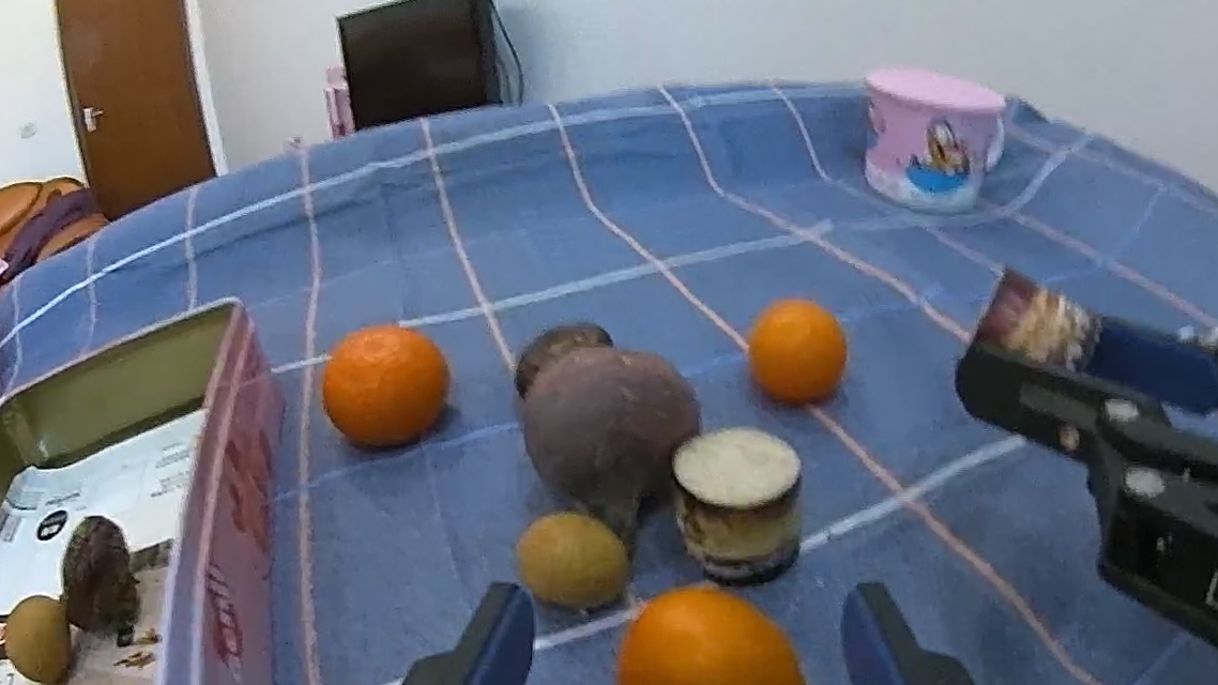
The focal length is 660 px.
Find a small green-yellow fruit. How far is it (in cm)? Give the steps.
Position in the image: (575, 560)
Edge pixels: (518, 560), (628, 560)
Size in pixels = 628 - 518 = 110 px
Actual size ≈ 2.7 cm
Distance = focal length × actual size / size in pixels = 660 × 2.7 / 110 = 16.2 cm
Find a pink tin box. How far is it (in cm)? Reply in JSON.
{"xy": [123, 400], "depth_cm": 20.9}
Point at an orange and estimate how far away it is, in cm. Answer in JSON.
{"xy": [712, 671], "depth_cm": 11.6}
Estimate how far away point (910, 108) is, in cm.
37.0
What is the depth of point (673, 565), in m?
0.173
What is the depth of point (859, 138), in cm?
46.5
